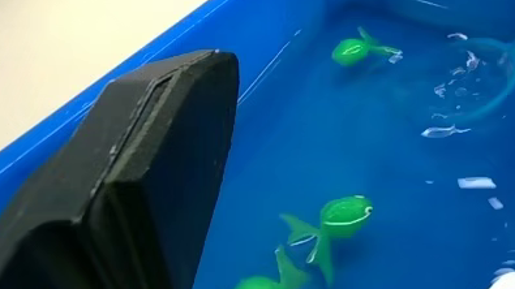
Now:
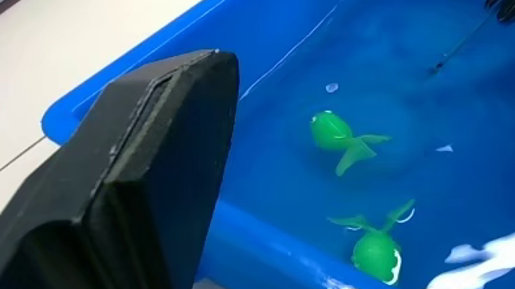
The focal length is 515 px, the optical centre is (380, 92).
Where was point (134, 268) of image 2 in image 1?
on the gripper
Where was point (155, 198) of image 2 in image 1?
on the gripper
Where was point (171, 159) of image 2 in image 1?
on the gripper
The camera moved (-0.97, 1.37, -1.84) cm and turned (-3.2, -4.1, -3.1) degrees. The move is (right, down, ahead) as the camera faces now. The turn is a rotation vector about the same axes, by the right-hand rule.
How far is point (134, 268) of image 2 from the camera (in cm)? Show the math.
Match in image 1: it moves with the camera, so can't triangulate
Estimated depth ≈ 6.2 cm
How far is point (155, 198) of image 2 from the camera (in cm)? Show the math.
Match in image 1: it moves with the camera, so can't triangulate
Estimated depth ≈ 6.1 cm
